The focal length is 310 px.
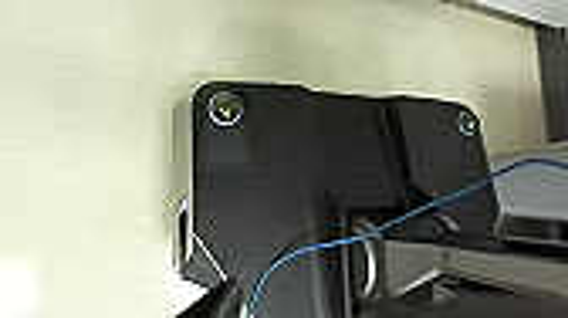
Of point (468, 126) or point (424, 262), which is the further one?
point (468, 126)

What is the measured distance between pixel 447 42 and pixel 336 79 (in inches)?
20.12

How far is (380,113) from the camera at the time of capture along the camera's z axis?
66.2cm

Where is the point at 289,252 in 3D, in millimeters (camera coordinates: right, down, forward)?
(8, 142, 470)

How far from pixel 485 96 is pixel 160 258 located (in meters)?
1.225

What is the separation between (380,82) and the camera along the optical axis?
0.989 metres

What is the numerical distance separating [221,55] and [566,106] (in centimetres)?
132.0

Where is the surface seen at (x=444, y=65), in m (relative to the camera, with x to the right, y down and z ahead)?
(0.575, -0.334, 1.099)

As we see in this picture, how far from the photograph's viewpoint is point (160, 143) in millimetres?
727

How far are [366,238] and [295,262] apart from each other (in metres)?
0.114

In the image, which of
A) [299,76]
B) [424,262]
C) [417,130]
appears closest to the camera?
[424,262]

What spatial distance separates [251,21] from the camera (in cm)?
85.3

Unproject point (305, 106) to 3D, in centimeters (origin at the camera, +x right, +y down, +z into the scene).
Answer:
(3.9, -9.4, 54.8)

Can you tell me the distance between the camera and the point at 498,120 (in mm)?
1166

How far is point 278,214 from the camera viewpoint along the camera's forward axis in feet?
1.582

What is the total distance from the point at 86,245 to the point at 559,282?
2.516 ft

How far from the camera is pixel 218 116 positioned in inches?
19.13

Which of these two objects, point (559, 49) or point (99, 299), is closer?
point (99, 299)

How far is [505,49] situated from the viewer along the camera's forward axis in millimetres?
1234

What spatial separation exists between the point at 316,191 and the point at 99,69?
579mm

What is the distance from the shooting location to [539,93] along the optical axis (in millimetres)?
1270

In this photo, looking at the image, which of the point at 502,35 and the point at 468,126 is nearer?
the point at 468,126

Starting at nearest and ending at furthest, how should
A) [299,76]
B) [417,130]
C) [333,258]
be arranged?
[333,258] < [417,130] < [299,76]
